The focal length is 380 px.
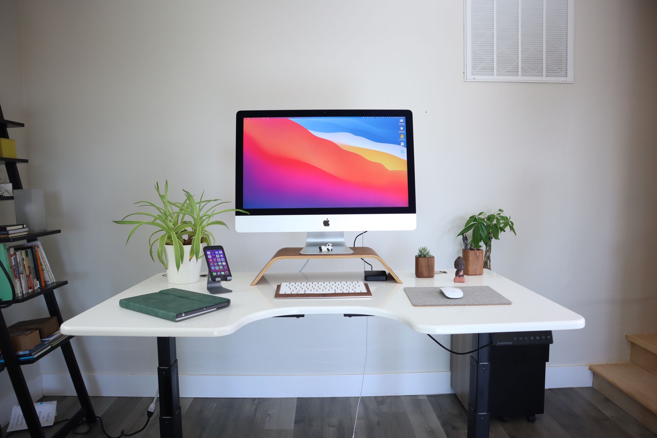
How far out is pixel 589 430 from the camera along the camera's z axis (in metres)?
1.83

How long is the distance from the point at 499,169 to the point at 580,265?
745mm

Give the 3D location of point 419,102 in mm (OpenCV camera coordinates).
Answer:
(502, -644, 2107)

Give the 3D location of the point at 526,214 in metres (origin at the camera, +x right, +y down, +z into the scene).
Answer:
(1.13, -0.03, 2.19)

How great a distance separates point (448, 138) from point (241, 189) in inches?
47.7

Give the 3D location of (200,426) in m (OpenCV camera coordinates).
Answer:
(-0.64, 1.03, 1.90)

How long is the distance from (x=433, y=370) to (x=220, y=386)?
122cm

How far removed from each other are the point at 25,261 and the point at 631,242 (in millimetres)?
3183

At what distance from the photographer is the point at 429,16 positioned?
2.08 metres

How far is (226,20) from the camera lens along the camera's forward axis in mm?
2051

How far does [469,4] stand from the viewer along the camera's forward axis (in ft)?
6.82

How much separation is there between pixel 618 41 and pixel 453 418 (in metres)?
2.24

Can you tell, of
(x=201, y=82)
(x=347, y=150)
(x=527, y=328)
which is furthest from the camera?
(x=201, y=82)

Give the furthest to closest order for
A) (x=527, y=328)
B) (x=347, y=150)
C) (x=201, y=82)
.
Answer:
(x=201, y=82) → (x=347, y=150) → (x=527, y=328)

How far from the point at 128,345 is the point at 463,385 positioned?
1867 mm

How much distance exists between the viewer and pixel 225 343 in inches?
85.4

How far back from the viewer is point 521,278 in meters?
2.22

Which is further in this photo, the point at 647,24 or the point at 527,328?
the point at 647,24

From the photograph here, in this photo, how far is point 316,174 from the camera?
159 centimetres

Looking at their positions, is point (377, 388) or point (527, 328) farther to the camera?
point (377, 388)

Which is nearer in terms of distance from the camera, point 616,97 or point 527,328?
point 527,328

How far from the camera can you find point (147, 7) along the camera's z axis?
2045mm

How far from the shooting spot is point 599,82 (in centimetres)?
215
